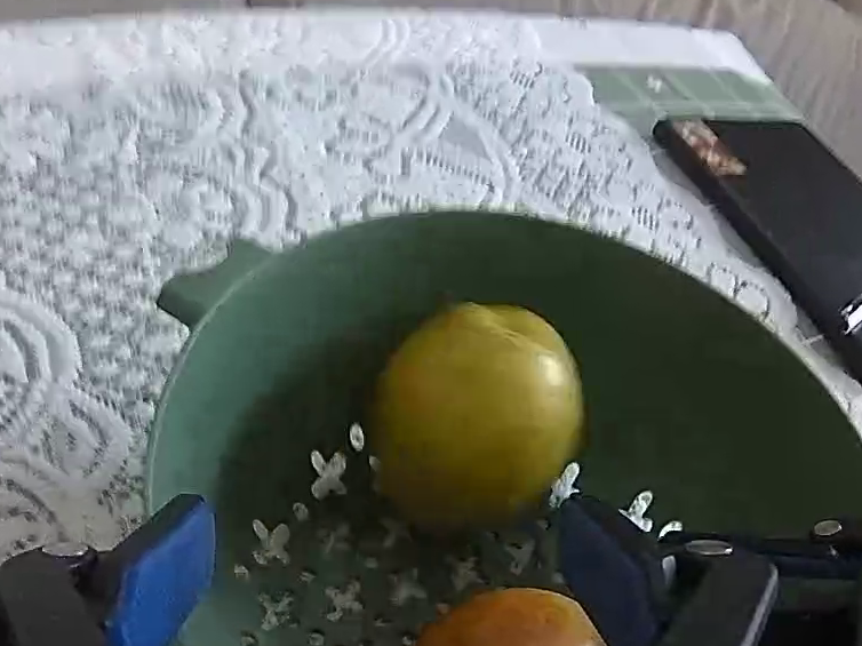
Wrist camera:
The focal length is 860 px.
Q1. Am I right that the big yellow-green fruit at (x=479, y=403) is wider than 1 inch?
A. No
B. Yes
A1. B

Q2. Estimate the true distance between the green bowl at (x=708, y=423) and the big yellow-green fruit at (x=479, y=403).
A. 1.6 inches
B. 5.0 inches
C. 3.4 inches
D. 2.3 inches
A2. C

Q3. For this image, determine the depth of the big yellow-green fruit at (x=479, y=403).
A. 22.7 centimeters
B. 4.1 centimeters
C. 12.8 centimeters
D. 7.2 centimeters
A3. A

